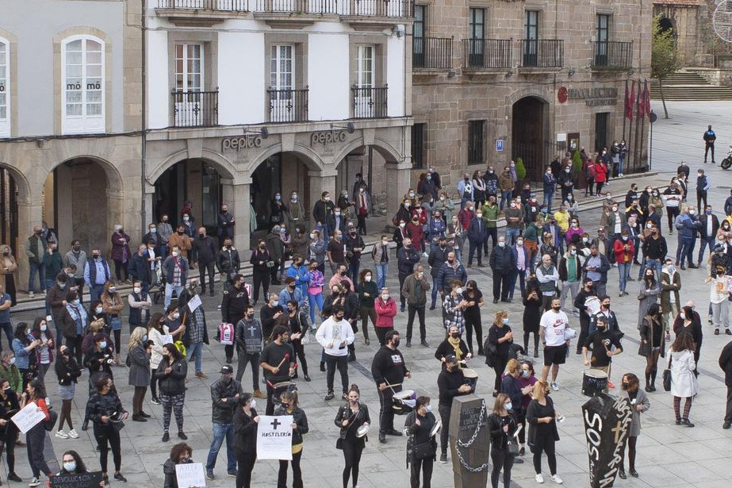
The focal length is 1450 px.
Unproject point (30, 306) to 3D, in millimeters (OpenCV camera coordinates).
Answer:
(-6837, 1280, 30410)

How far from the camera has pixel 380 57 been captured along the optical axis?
3933 cm

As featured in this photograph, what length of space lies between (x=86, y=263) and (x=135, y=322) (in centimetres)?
558

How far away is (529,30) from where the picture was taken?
47.7 m

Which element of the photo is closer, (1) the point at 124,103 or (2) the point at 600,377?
(2) the point at 600,377

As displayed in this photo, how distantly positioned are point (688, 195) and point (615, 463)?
28421 millimetres

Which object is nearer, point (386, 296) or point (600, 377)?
point (600, 377)

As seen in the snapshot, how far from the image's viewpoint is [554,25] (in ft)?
159

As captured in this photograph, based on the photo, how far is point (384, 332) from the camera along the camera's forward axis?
79.7 feet

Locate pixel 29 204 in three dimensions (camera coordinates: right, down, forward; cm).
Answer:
(-718, -86, 3185)

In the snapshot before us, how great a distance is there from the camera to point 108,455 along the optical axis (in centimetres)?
1954

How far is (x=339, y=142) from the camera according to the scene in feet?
126

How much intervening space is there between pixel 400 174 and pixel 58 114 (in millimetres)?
11023

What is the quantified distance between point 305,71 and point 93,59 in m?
6.36

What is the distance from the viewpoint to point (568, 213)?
113ft

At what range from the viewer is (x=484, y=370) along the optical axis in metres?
24.6

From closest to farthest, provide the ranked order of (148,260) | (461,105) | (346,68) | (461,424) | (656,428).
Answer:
(461,424), (656,428), (148,260), (346,68), (461,105)

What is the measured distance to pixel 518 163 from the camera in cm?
4666

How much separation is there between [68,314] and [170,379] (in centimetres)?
364

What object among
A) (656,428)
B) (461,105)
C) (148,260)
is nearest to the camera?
(656,428)

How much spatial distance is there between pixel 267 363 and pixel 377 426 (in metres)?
2.46

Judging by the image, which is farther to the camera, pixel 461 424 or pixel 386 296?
pixel 386 296

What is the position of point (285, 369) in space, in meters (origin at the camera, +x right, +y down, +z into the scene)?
(-1.11, 1.73, 20.25)
